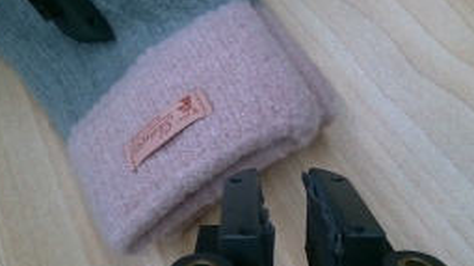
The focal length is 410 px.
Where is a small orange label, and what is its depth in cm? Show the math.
Location: (168, 127)
Opposite edges: (128, 155), (205, 97)
Size in the image = √((205 − 128)² + (155 − 97)²) = 96 px
Actual size ≈ 3.3 cm
Distance from the camera = focal length × actual size ÷ size in the image = 410 × 3.3 ÷ 96 = 14.1 cm
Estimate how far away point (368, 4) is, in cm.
16.6
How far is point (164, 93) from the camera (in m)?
0.141
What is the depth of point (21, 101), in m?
0.185
